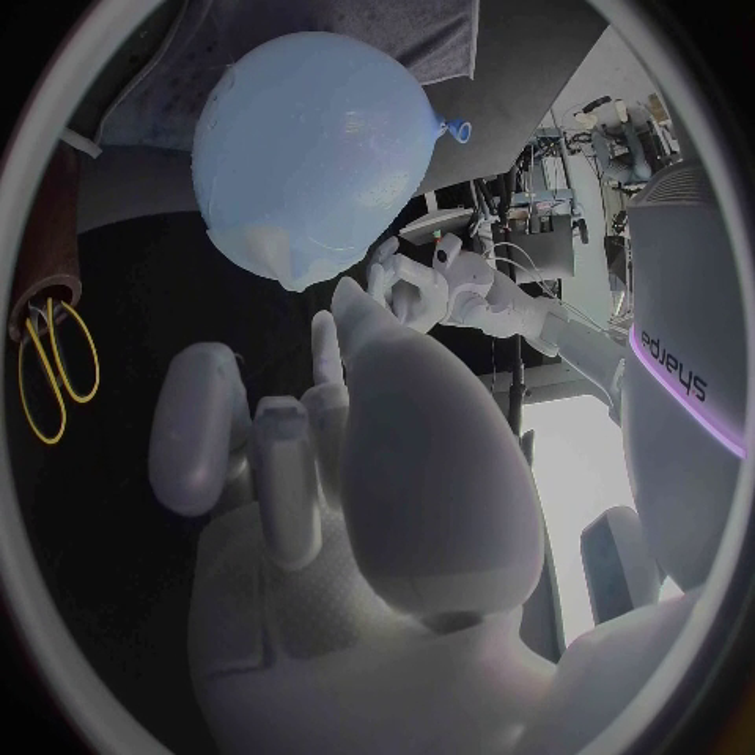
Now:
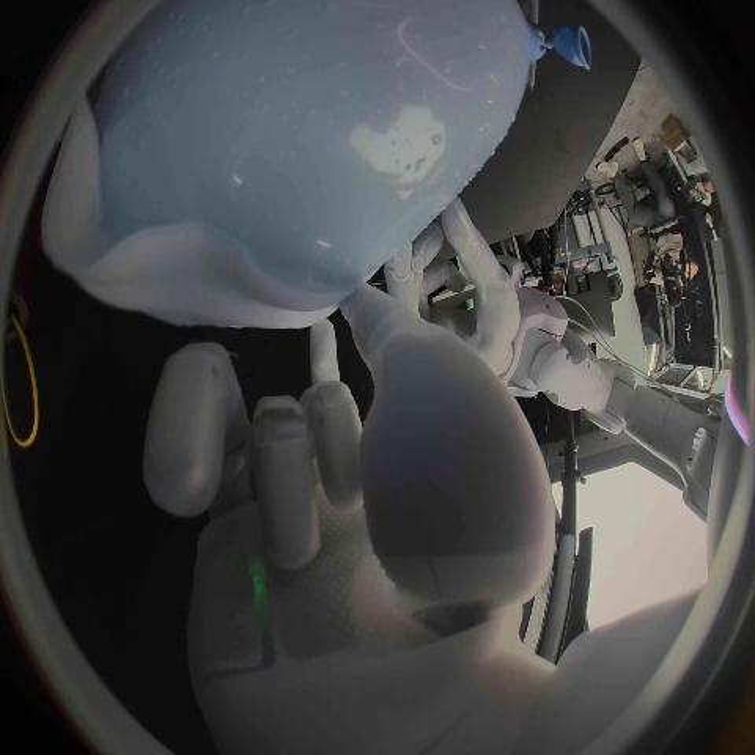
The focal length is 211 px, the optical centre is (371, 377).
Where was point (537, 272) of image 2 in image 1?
[494, 211]
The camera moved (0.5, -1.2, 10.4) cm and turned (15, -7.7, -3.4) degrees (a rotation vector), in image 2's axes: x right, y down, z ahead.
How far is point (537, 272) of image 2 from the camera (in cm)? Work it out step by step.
Match in image 1: (494, 211)
Lens distortion: too large to triangulate
Depth ≈ 54.9 cm
